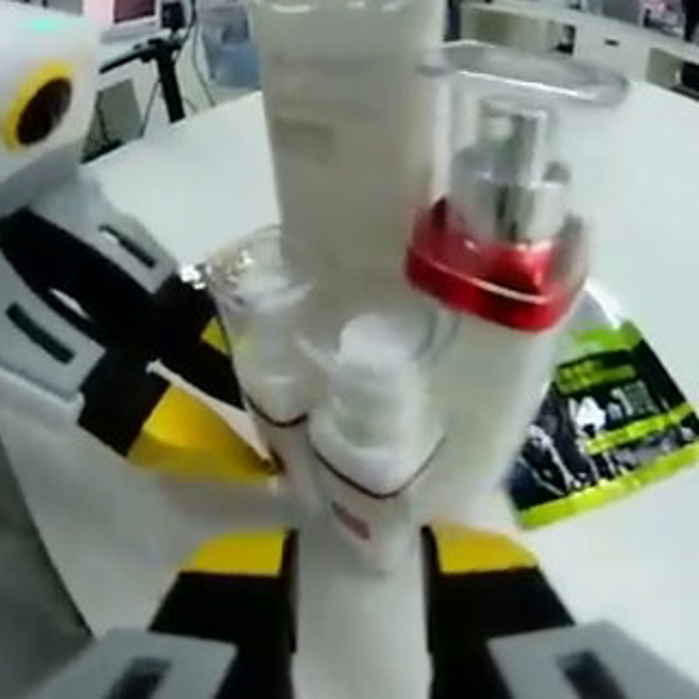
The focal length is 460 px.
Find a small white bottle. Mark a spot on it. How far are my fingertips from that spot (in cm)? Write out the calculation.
Where the fingertips would meet: pixel (402, 509), depth ≈ 12.8 cm
Small white bottle: pixel (376, 424), depth ≈ 9.1 cm
Ahead = object depth − fingertip depth = 9.1 − 12.8 = -3.7 cm
Right of the fingertips ≈ -0.9 cm
Down from the fingertips ≈ -3.5 cm
Total distance = √(ahead² + right² + down²) = √((-3.7)² + (-0.9)² + (-3.5)²) = 5.2 cm
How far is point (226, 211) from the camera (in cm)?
36.4
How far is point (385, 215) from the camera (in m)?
0.106
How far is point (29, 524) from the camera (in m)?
0.168
